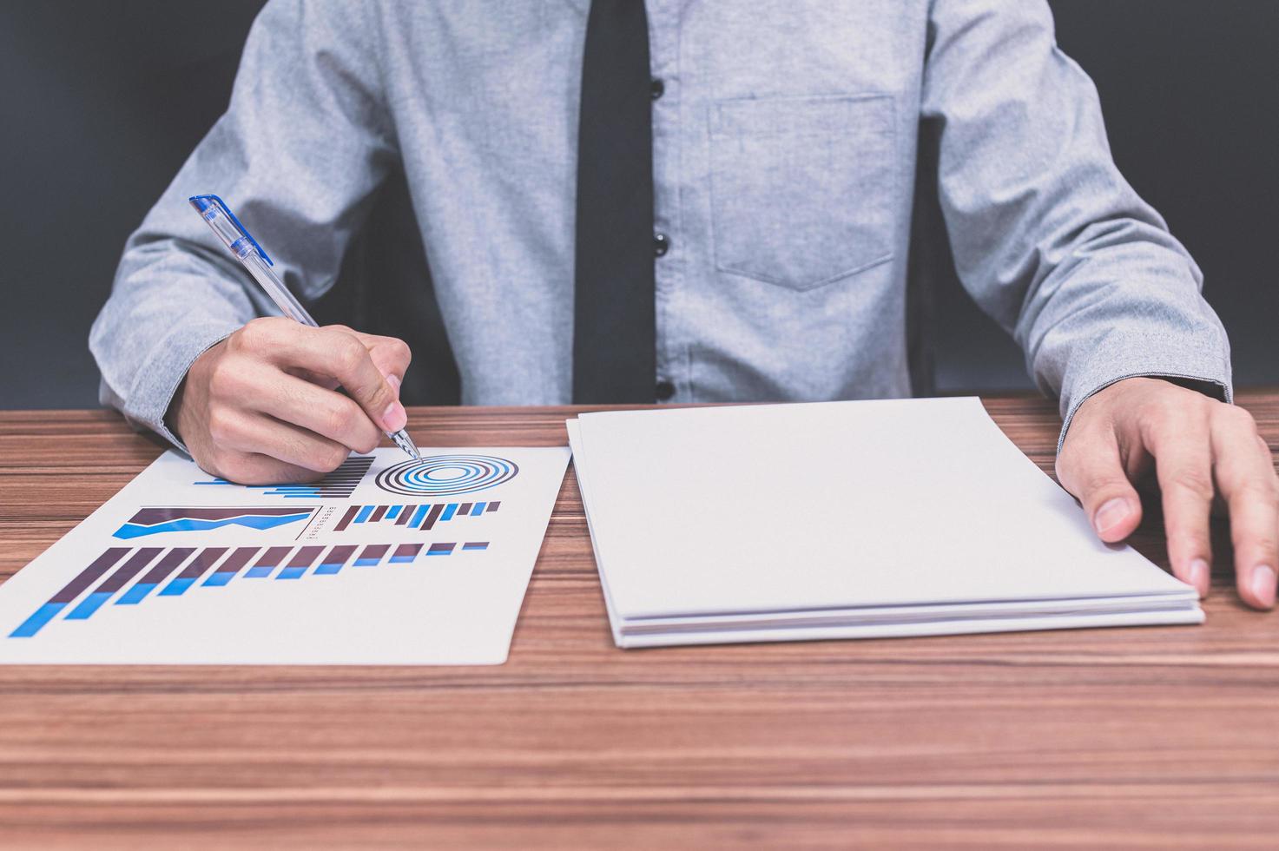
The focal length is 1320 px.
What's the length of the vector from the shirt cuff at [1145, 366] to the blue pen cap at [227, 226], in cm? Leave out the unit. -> 39.7
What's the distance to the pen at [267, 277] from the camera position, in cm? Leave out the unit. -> 58.3
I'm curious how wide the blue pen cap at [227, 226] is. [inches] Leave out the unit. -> 0.5
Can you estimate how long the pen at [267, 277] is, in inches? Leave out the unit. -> 5.9
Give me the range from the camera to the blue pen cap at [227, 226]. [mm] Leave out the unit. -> 575
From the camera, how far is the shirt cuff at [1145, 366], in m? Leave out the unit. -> 0.549
